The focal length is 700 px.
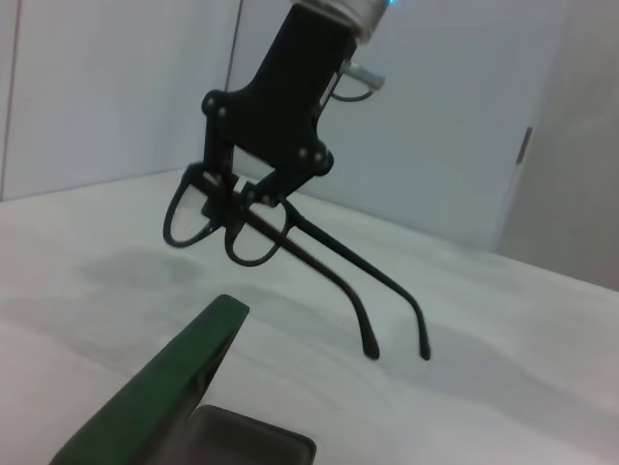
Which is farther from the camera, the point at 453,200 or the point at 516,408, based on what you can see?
the point at 453,200

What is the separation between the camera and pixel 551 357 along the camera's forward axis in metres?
0.584

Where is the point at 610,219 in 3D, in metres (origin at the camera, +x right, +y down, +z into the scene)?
(0.788, -0.033, 1.909)

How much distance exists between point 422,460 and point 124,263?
0.289 meters

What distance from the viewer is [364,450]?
38.8cm

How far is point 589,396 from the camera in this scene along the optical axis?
0.529m

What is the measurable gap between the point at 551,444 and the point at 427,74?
1.742 ft

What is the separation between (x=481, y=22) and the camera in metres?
0.836

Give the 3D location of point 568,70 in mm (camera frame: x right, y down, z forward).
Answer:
(663, -416, 1869)

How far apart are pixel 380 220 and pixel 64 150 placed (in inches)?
15.69

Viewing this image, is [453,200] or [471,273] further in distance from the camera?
[453,200]

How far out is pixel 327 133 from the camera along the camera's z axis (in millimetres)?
922

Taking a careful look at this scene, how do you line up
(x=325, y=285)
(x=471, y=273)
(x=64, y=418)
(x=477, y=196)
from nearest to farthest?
(x=64, y=418) < (x=325, y=285) < (x=471, y=273) < (x=477, y=196)

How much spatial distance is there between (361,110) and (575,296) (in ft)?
1.109

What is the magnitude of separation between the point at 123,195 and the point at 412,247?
0.326 metres

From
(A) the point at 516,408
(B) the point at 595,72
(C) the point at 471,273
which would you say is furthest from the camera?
(B) the point at 595,72

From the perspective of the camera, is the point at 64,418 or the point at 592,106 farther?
the point at 592,106

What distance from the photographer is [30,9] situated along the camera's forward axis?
59.2 cm

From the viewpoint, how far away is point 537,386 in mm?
524

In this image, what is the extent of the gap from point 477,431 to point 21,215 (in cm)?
41.8

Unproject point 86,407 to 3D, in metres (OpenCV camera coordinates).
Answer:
(-0.116, 0.092, 0.364)

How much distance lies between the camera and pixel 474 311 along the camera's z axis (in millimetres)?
652

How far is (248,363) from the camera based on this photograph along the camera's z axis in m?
0.452
